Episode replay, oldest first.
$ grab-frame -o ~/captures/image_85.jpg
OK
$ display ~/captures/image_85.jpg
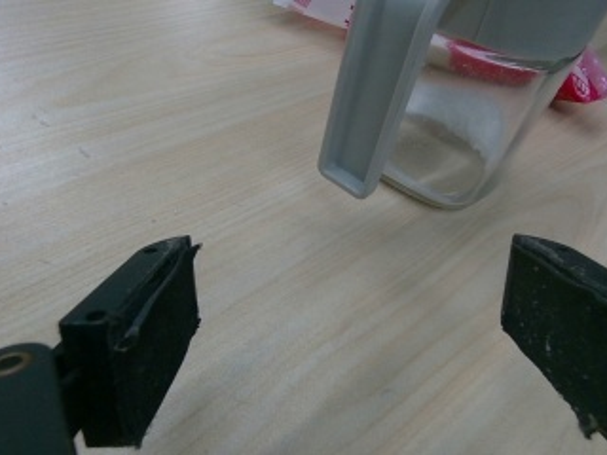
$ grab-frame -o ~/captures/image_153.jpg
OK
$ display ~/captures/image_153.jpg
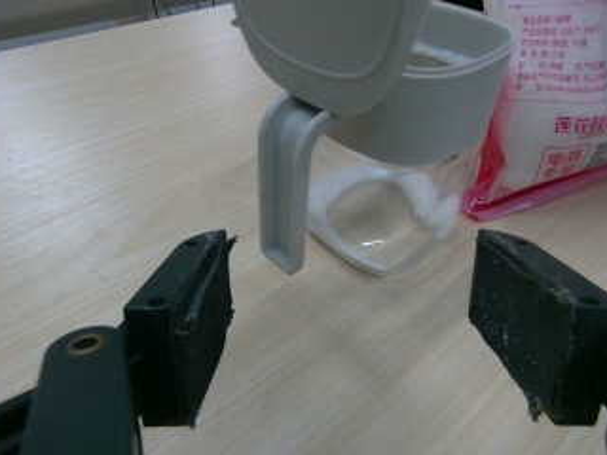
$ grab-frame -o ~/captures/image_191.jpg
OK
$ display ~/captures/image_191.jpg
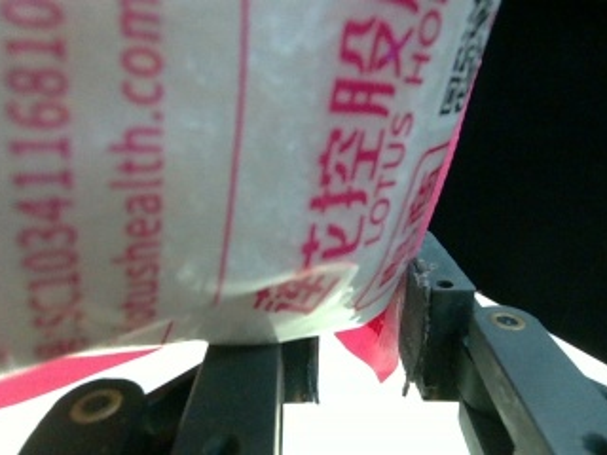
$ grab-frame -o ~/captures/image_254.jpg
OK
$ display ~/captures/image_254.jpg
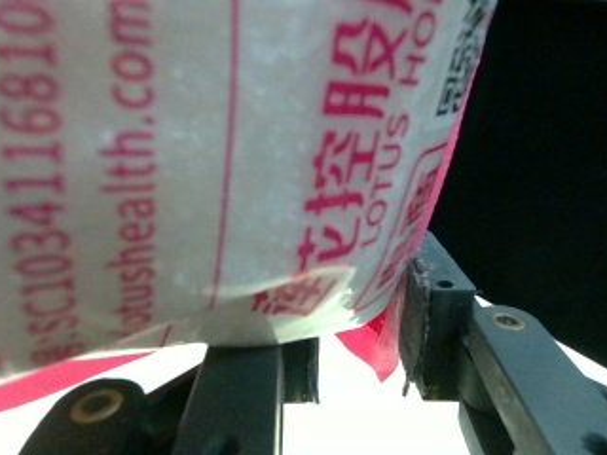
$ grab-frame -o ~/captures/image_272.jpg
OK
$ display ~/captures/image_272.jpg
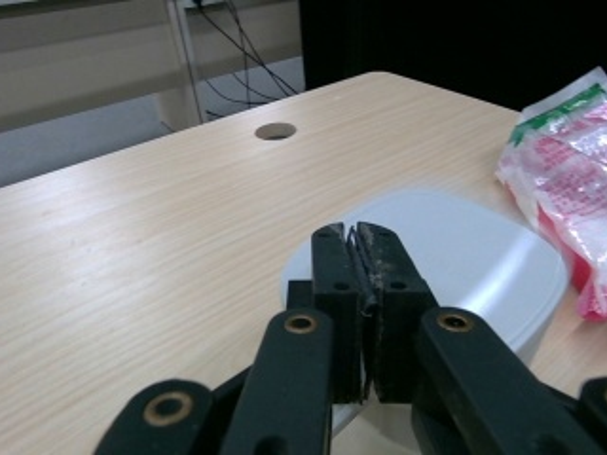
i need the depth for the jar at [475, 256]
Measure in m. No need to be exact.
Around 0.14m.
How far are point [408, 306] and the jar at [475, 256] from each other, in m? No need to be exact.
About 0.07m, straight-line.
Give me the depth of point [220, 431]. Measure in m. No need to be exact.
That's 0.06m.
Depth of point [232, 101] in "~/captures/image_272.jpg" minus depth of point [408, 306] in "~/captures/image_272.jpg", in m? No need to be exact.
About 1.75m.
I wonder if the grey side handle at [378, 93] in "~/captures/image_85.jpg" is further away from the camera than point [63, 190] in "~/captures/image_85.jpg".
Nope
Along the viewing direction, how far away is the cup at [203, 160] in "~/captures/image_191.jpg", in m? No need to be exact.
Its depth is about 0.05m.
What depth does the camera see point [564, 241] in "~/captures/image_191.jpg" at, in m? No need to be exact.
I'd say 0.27m.
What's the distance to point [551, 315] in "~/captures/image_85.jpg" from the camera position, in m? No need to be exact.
0.08m from the camera.
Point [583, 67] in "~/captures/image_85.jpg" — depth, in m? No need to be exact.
Close to 0.23m.
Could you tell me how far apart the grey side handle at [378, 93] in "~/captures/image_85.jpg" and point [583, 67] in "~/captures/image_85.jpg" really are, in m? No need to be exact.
roughly 0.17m
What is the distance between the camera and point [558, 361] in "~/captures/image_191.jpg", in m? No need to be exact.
About 0.06m.
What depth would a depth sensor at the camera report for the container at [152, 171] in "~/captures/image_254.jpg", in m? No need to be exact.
0.05m or so.
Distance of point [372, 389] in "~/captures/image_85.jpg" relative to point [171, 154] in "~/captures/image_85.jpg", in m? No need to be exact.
That's roughly 0.12m.
